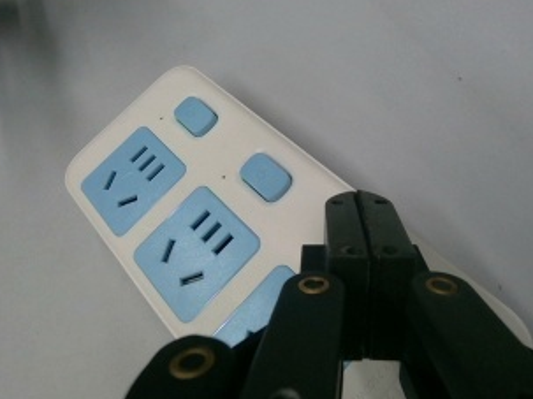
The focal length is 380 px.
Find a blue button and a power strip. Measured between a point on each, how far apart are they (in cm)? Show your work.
Blue button: at (266, 176), depth: about 12.7 cm
Power strip: at (199, 190), depth: about 13.2 cm
Difference in the image plane: about 2.4 cm
Depth difference = 13.2 - 12.7 = 0.5 cm
Straight-line distance = sqrt(difference in the image plane^2 + depth difference^2) = sqrt(2.4^2 + 0.5^2) = 2.5 cm
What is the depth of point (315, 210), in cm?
11.9
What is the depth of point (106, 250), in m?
0.169
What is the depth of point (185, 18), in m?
0.218
